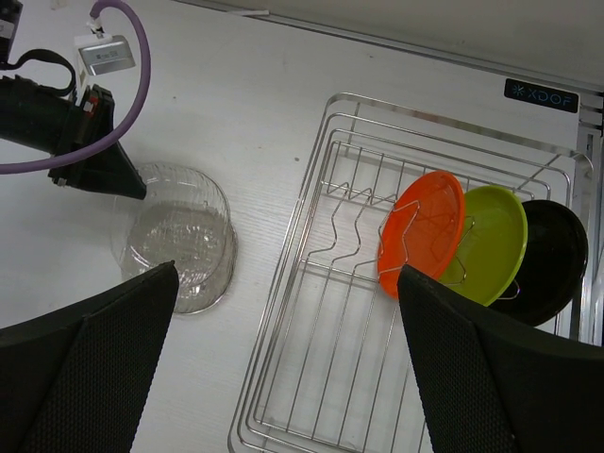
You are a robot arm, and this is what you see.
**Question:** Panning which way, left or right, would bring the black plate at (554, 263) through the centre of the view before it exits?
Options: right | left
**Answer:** right

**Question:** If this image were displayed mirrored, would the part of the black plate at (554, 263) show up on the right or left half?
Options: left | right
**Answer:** left

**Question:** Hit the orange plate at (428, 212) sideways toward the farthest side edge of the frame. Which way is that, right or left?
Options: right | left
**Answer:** left

